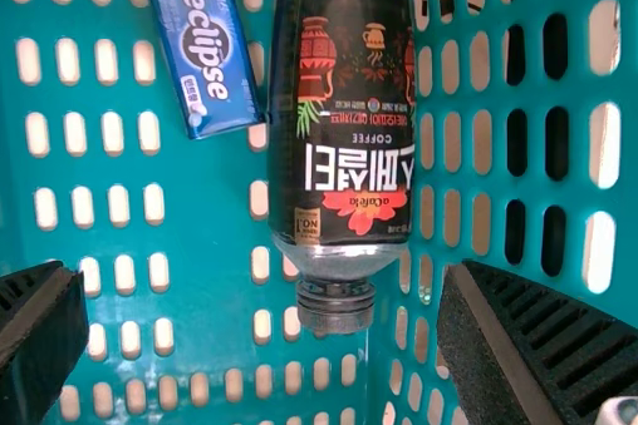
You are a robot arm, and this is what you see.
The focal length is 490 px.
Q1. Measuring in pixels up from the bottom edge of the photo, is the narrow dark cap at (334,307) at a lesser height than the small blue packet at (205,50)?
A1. Yes.

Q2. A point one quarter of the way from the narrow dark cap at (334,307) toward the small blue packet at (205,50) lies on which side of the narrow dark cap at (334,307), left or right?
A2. Left.

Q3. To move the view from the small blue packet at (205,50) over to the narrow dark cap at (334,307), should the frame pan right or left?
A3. Right.

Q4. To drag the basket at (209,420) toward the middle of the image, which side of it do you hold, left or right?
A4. Right.

